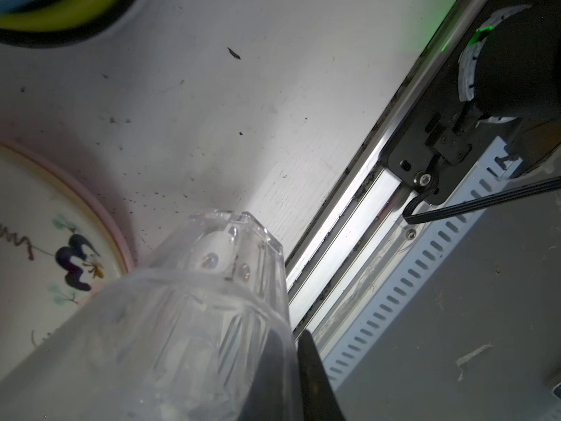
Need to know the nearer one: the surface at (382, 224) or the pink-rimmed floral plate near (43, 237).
The pink-rimmed floral plate near (43, 237).
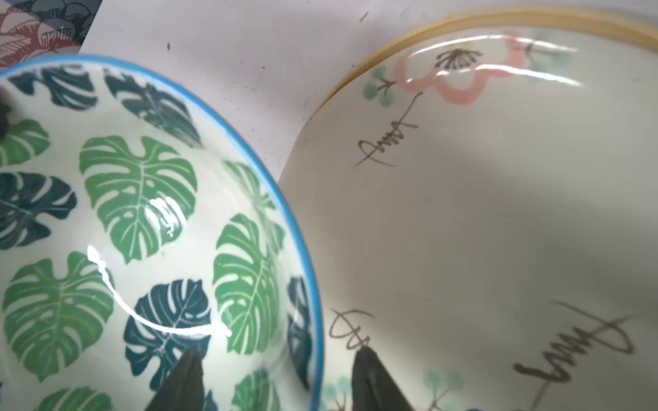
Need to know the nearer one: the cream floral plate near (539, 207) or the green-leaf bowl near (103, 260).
The green-leaf bowl.
